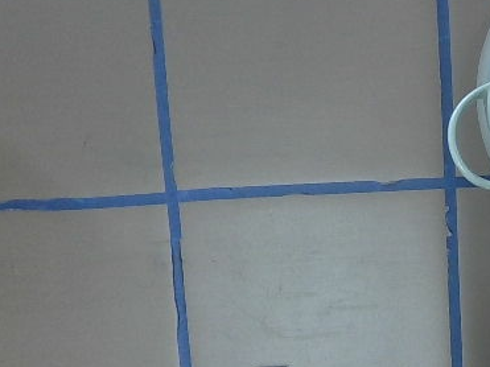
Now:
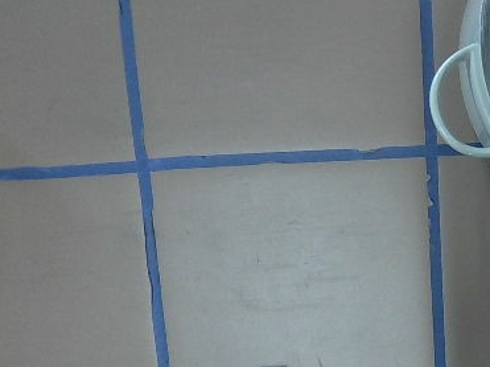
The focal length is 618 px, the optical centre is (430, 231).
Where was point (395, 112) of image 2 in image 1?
[415, 146]
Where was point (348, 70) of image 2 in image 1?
[369, 105]
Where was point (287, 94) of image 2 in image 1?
[311, 128]
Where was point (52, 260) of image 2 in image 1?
[83, 288]
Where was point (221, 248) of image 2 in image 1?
[245, 277]
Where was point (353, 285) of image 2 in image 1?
[373, 314]
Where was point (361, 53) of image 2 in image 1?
[382, 89]
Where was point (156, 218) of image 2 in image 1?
[184, 247]
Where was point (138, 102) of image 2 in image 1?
[168, 136]
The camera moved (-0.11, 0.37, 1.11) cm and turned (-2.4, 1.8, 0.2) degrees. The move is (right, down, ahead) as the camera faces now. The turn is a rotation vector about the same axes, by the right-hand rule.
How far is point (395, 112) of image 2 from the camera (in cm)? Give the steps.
Same point in image 1: (415, 146)
Lens distortion: small
Without the rotation = (415, 146) rotated by (2.4, -1.8, -0.2) degrees = (395, 119)
Shift in y = 119 - 112 = 7 px, too small to triangulate
Estimated depth ~ 50.6 cm
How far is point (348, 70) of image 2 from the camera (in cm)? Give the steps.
Same point in image 1: (369, 105)
Lens distortion: small
Without the rotation = (369, 105) rotated by (2.4, -1.8, -0.2) degrees = (348, 78)
Shift in y = 78 - 70 = 8 px, too small to triangulate
Estimated depth ~ 50.0 cm
